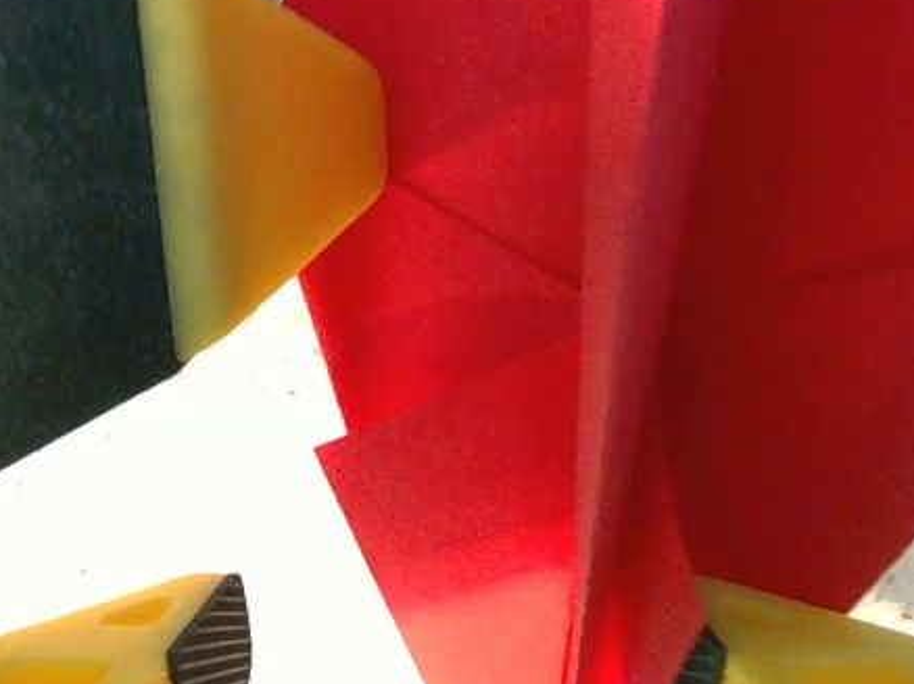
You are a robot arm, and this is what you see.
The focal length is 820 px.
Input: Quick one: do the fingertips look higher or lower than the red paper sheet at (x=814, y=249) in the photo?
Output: Lower.
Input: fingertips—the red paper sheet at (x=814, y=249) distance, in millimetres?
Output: 59 mm.
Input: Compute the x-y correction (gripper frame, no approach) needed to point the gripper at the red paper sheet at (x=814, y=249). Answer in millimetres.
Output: 42 mm to the right / 38 mm up.
